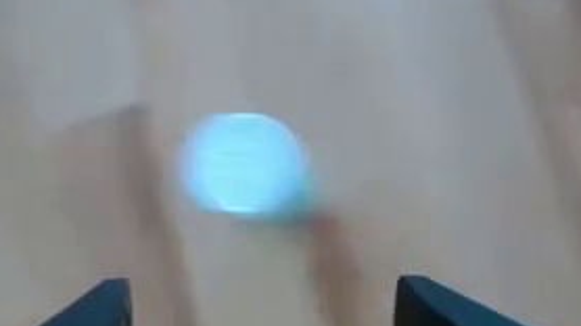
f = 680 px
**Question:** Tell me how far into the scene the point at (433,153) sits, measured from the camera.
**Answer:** Somewhere near 9.0 in.

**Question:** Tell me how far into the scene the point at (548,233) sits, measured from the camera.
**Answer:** Somewhere near 8.6 in.

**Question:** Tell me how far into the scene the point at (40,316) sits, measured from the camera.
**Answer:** Somewhere near 9.5 in.

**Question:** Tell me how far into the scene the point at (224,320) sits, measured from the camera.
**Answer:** Somewhere near 9.1 in.

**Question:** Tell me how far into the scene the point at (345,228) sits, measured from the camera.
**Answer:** Somewhere near 9.0 in.

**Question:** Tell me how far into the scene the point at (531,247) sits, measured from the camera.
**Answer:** Somewhere near 8.6 in.

